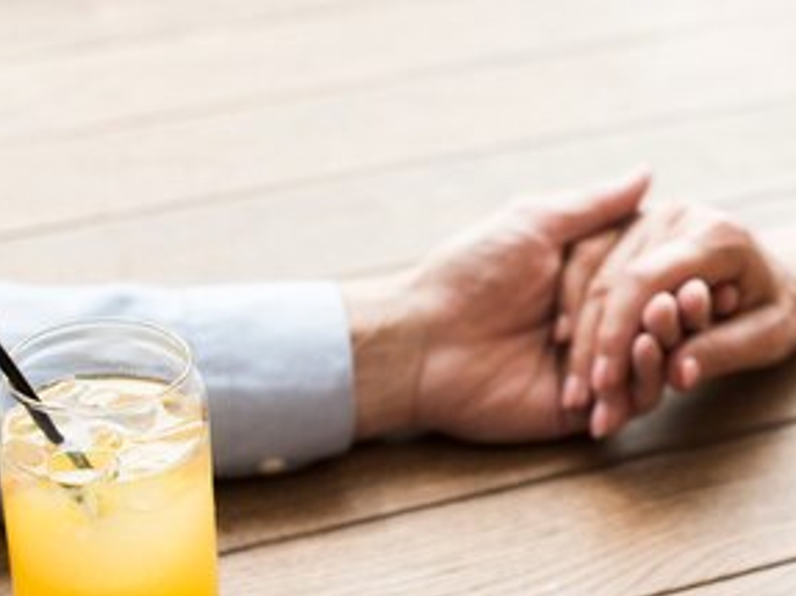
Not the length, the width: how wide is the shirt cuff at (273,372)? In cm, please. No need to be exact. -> Around 7 cm
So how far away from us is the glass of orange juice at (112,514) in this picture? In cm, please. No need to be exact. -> Around 102 cm
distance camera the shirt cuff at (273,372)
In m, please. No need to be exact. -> Around 1.19 m
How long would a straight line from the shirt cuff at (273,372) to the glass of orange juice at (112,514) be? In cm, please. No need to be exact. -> Around 17 cm
